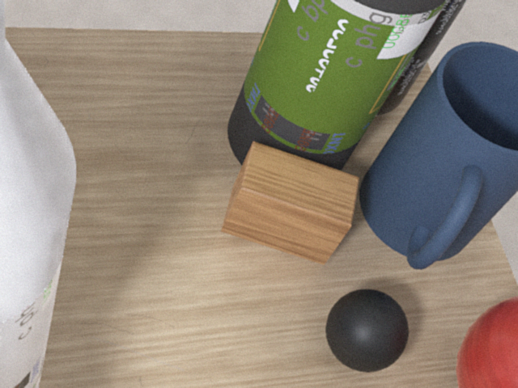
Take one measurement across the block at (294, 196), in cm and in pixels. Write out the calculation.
Actual size ≈ 5.4 cm
Edges: (277, 249), (307, 160)
Apparent size = √((307 − 277)² + (249 − 160)²) = 94 px
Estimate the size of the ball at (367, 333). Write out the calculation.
Actual size ≈ 4.2 cm
Edges: (367, 288), (367, 372)
Apparent size = 372 − 288 = 84 px
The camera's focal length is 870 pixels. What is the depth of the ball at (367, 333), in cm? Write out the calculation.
Distance = focal length × actual size / apparent size = 870 × 4.2 / 84 = 43.5 cm
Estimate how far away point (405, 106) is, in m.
0.58
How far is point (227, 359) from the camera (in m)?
0.44
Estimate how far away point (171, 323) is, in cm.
44.6
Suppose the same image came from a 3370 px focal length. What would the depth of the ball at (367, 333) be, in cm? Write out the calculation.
Distance = focal length × actual size / apparent size = 3370 × 4.2 / 84 = 168.5 cm
